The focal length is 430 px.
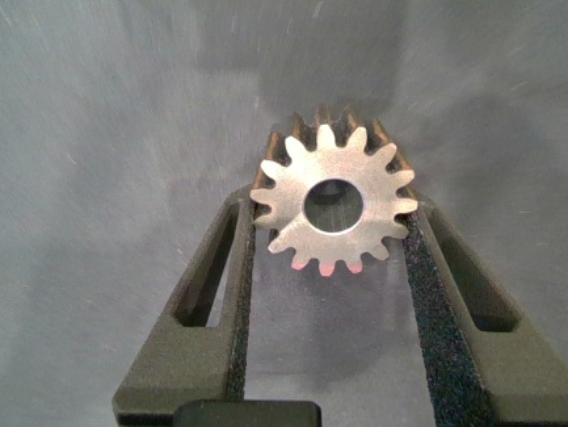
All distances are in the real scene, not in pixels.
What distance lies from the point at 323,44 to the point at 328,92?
0.014 meters

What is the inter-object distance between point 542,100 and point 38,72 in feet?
0.504

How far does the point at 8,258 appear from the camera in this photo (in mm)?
158

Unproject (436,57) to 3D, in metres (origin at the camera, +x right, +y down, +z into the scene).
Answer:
(0.045, -0.046, 0.123)

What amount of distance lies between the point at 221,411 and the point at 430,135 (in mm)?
105

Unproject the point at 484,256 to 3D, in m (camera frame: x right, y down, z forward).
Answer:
(0.073, 0.016, 0.152)

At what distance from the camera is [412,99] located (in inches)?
5.07

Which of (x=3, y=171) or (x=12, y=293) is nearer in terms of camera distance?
(x=3, y=171)

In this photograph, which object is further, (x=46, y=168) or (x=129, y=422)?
(x=46, y=168)

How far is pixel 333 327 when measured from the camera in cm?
16.8

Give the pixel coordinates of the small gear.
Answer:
(332, 205)

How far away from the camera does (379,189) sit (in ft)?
0.362

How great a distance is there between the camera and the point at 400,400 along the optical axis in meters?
0.184

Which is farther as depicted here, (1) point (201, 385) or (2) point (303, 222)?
(2) point (303, 222)

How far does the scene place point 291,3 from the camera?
0.119 meters

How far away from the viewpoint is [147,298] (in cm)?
16.4

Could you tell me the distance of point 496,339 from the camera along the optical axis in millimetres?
73

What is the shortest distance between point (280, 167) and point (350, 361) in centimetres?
10.3
